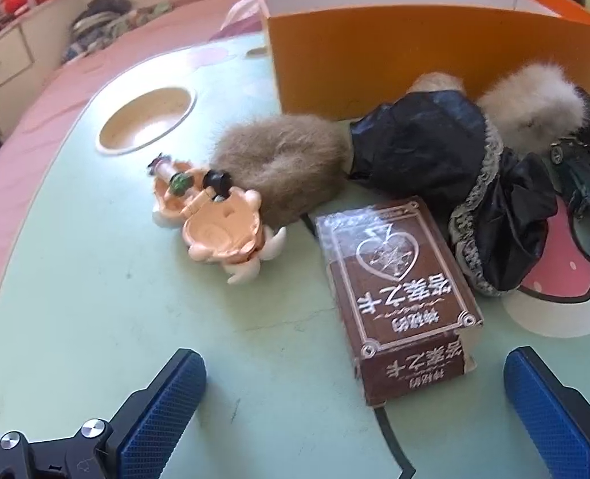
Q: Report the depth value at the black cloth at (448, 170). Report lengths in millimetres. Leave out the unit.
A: 111
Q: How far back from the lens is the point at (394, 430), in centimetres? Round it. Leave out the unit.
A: 9
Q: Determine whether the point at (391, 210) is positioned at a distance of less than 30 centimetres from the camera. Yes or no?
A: yes
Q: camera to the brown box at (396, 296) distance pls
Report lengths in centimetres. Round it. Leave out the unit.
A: 10
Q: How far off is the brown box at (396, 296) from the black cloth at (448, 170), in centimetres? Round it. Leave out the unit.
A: 5
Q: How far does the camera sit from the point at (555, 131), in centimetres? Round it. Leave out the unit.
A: 14
